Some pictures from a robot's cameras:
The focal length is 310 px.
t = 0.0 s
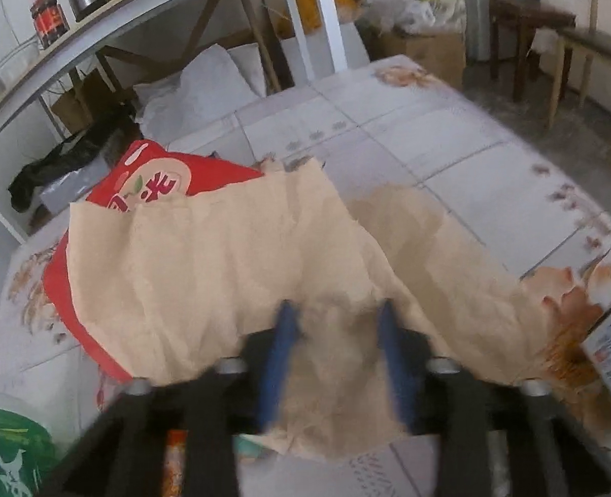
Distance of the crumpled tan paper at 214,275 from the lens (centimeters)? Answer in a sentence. The scene depth at the crumpled tan paper at 214,275 is 13.5cm.
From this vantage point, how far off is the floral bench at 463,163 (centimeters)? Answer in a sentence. From the lens, the floral bench at 463,163 is about 21.0cm away.
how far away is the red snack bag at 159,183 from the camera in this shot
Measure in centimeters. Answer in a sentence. By my estimate, the red snack bag at 159,183 is 17.3cm from the camera.
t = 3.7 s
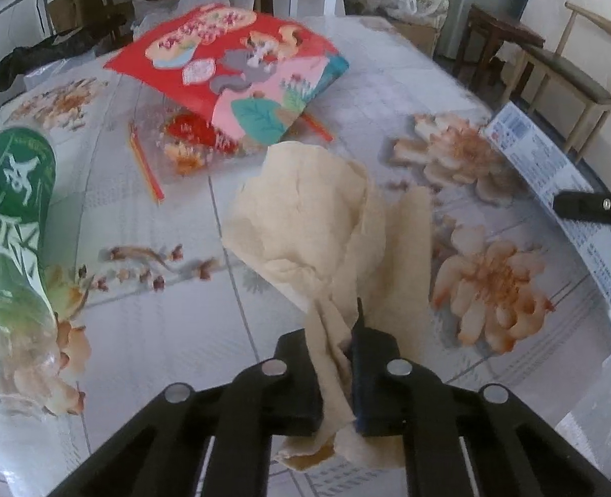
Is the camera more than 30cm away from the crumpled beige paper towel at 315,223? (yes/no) No.
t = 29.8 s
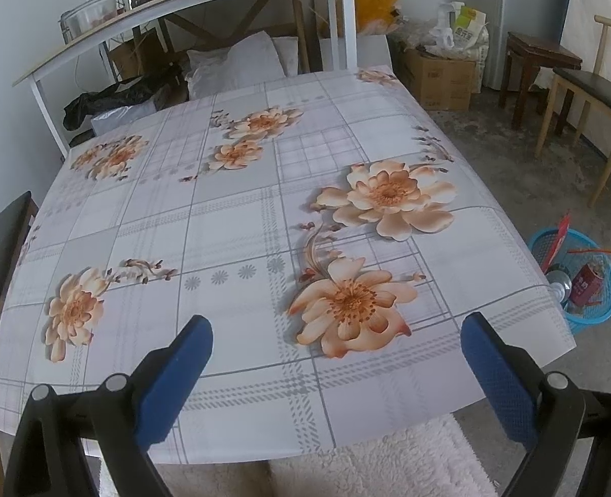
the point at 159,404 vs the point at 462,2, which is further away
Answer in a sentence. Depth comparison of the point at 159,404 and the point at 462,2: the farther is the point at 462,2.
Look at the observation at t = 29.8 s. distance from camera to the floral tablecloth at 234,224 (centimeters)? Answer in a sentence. Measured from the camera, the floral tablecloth at 234,224 is 30.0cm away.
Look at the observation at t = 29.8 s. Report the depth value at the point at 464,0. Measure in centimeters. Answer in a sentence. The depth of the point at 464,0 is 132.2cm.
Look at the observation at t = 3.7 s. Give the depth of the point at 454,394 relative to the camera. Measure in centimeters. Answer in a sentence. The range from the camera to the point at 454,394 is 6.9cm.
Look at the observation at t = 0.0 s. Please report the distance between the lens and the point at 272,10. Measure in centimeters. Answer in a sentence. Along the camera's viewing axis, the point at 272,10 is 134.6cm out.
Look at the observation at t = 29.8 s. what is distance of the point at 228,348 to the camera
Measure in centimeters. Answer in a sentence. From the lens, the point at 228,348 is about 21.5cm away.
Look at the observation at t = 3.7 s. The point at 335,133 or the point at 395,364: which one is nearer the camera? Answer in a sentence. Of the point at 335,133 and the point at 395,364, nearest the camera position is the point at 395,364.
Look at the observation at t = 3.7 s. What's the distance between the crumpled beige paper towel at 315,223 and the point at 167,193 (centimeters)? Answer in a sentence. The distance from the crumpled beige paper towel at 315,223 to the point at 167,193 is 12.0cm.
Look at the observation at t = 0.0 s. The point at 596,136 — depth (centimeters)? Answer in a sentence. The range from the camera to the point at 596,136 is 78.5cm.
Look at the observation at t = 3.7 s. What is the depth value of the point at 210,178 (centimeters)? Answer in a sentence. Measured from the camera, the point at 210,178 is 20.2cm away.
